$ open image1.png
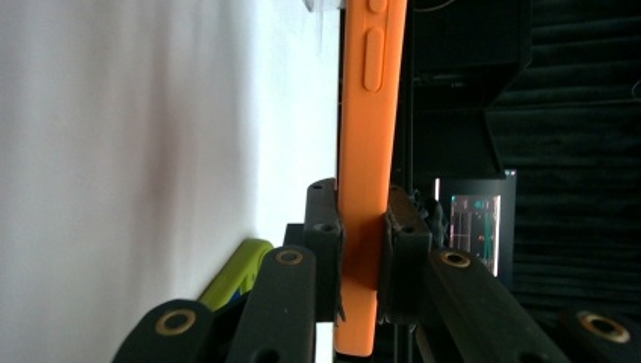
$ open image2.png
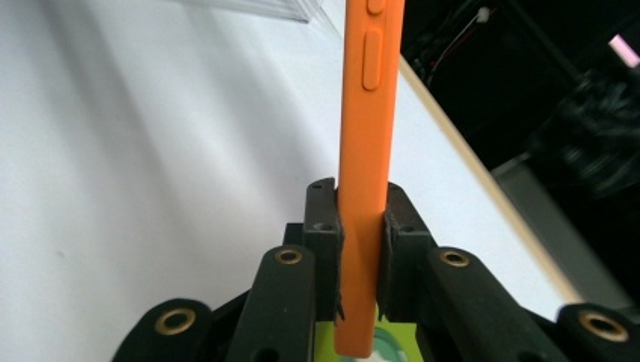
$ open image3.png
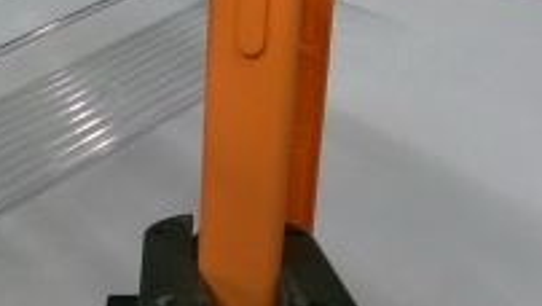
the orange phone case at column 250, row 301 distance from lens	8.1 cm
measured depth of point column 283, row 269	8.5 cm
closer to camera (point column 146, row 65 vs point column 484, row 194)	Point column 484, row 194
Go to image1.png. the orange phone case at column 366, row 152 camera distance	7.7 cm
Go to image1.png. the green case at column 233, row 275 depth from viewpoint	17.4 cm
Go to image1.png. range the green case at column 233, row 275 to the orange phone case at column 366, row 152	12.5 cm
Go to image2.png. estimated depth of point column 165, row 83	19.1 cm
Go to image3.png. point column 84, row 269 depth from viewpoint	22.5 cm
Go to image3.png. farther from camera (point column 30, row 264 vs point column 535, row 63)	Point column 535, row 63
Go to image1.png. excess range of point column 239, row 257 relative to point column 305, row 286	12.8 cm
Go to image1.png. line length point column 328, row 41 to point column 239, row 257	29.3 cm
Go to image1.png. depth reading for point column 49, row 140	9.4 cm
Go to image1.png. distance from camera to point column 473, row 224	155.3 cm
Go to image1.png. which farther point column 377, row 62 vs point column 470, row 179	Point column 470, row 179
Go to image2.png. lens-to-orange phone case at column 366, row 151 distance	7.5 cm
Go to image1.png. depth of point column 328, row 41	38.6 cm
